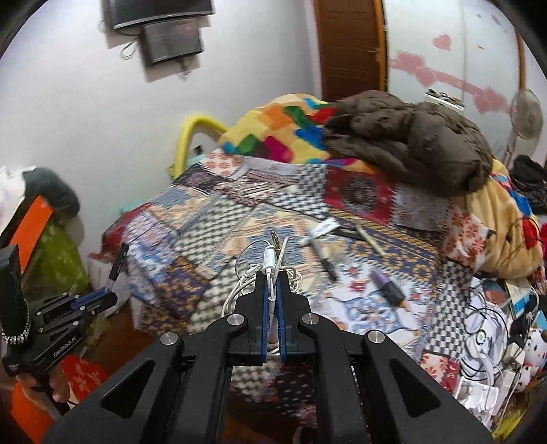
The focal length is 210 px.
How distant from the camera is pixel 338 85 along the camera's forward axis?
2.187 meters

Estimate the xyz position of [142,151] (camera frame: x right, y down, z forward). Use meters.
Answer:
(-0.739, -0.442, 1.038)

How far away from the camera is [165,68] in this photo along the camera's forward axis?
0.900 metres

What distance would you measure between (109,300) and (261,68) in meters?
2.022

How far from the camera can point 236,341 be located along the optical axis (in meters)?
0.071

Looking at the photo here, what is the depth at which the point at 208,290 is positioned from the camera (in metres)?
0.383

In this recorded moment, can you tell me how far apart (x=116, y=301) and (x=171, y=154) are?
49.29 inches

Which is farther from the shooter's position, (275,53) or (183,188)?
(275,53)

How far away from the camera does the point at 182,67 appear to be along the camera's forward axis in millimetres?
979

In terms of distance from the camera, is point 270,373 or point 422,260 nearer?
point 270,373

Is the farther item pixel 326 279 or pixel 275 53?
pixel 275 53

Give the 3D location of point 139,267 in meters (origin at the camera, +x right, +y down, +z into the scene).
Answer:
(-0.291, 0.096, 0.412)

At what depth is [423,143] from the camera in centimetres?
33.5

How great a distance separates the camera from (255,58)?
1.406 meters

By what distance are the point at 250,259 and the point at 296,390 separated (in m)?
0.270

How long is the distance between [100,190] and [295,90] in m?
2.202

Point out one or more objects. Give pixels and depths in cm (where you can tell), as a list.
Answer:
- patterned bedspread [212,239]: 48.2 cm
- white earphone cable [270,260]
- colourful blanket [274,133]: 73.5 cm
- pen [118,265]: 19.6 cm
- white wrapper [323,228]: 44.3 cm
- brown jacket [417,147]: 35.5 cm

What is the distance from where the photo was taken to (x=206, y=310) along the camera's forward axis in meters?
0.368
